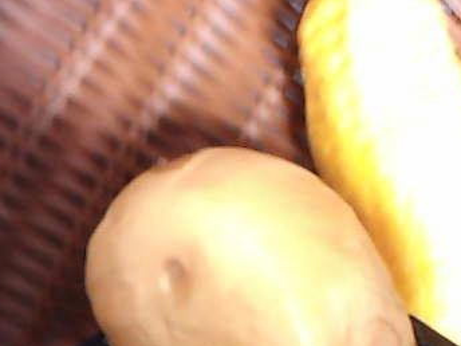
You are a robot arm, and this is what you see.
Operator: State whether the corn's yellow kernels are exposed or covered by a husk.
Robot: The yellow kernels are exposed.
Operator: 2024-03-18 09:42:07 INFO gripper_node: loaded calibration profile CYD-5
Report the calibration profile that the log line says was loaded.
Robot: CYD-5
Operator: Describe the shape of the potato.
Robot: Rounded oval
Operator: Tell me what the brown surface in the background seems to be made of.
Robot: It seems to be made of woven wicker or a similar woven material.
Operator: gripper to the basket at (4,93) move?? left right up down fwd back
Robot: left by 6.3 centimeters, up by 4.7 centimeters and forward by 3.3 centimeters
